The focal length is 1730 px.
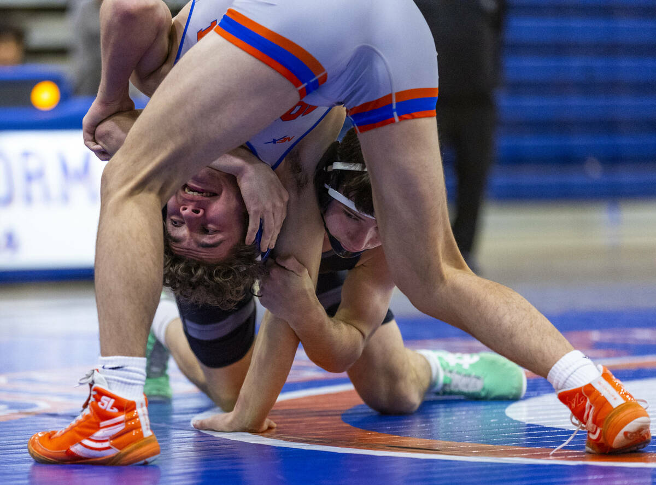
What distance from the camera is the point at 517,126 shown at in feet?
63.1

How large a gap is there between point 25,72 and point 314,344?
7.43 m

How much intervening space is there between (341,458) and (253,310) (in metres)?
2.02

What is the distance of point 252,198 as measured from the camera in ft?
12.5

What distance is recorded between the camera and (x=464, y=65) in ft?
35.5

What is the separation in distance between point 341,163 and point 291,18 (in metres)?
1.11

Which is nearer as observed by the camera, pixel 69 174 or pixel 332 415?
pixel 332 415

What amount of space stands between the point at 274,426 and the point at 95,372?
1.28m

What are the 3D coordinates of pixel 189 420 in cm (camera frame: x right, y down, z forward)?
(-37, 47, 460)

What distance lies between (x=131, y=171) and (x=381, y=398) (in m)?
1.74

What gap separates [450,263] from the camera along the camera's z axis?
3930 millimetres

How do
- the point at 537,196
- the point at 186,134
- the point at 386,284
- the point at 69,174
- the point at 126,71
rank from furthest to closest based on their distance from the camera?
the point at 537,196
the point at 69,174
the point at 386,284
the point at 126,71
the point at 186,134

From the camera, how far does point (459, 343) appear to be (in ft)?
23.6

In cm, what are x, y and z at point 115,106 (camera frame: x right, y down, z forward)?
(-50, -32, 407)

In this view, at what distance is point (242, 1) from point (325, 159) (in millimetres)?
1150

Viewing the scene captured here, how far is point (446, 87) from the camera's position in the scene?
35.6 ft

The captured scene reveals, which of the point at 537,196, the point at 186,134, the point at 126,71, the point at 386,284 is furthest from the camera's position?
the point at 537,196

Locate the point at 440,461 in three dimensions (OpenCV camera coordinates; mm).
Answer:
(218, 423, 3338)

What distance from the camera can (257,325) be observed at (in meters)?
8.59

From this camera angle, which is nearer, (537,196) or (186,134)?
(186,134)

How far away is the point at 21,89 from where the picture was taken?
11.1 meters

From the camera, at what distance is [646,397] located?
4.65m

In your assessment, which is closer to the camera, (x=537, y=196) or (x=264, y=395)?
(x=264, y=395)
